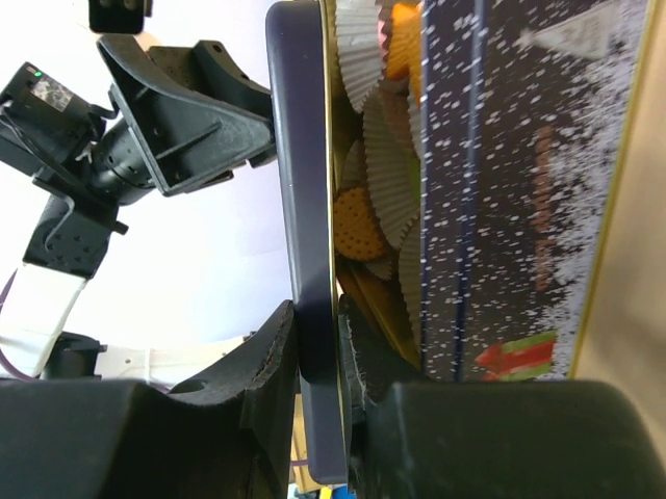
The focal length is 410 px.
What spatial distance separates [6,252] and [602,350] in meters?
0.861

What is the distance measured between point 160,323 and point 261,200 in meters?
0.339

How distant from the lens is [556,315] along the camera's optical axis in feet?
0.382

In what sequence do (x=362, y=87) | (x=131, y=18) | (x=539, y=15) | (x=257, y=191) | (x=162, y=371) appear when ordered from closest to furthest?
(x=539, y=15) < (x=362, y=87) < (x=131, y=18) < (x=162, y=371) < (x=257, y=191)

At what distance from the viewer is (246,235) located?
0.809 m

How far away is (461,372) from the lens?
0.118 meters

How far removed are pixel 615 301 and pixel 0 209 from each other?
835mm

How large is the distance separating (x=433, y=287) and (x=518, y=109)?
45 millimetres

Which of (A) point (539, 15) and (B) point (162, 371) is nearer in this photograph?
(A) point (539, 15)

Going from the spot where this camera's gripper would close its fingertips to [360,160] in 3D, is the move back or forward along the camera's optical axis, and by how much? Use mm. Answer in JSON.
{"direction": "forward", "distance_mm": 72}

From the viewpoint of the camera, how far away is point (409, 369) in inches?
3.17

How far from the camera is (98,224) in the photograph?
345 mm

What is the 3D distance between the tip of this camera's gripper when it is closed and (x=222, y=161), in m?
0.149

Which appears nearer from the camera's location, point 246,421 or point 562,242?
point 246,421

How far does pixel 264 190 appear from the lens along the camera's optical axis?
2.531ft

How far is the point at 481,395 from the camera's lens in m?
0.033

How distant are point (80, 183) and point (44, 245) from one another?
2.63 inches

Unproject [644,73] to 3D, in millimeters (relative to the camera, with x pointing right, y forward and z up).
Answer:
(69, 91, 40)

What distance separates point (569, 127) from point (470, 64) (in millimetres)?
30

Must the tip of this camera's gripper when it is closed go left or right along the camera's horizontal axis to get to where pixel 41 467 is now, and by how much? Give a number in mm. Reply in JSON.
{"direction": "left", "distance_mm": 17}

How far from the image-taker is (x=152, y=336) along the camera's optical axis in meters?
0.855

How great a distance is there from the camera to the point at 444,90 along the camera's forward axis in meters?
0.082

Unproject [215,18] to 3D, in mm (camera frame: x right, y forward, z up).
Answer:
(-183, 627, 361)

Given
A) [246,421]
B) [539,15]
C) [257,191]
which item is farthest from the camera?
[257,191]

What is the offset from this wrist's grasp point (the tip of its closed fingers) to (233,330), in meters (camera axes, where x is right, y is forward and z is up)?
(-0.218, 0.756, -0.151)

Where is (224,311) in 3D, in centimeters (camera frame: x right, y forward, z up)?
(-23.6, 87.8, -12.6)

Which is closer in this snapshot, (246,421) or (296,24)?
(246,421)
